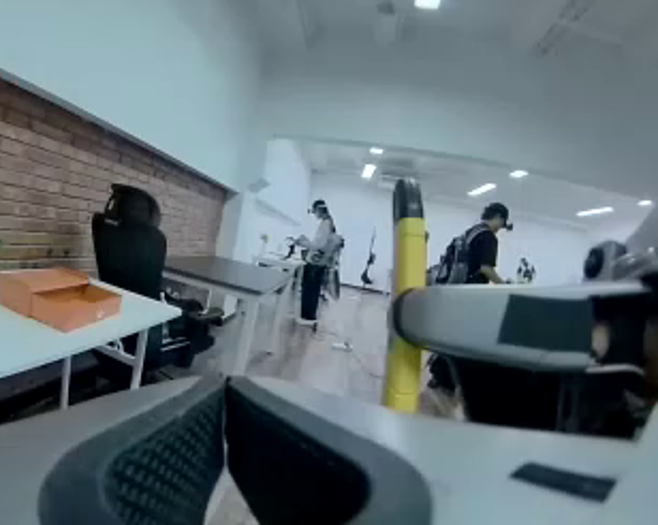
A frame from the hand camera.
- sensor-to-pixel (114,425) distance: 64 mm
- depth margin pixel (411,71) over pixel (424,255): 2907 mm
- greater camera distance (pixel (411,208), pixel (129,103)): pixel (129,103)
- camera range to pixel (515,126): 3113 mm
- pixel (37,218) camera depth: 962 mm
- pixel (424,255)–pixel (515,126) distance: 3746 mm
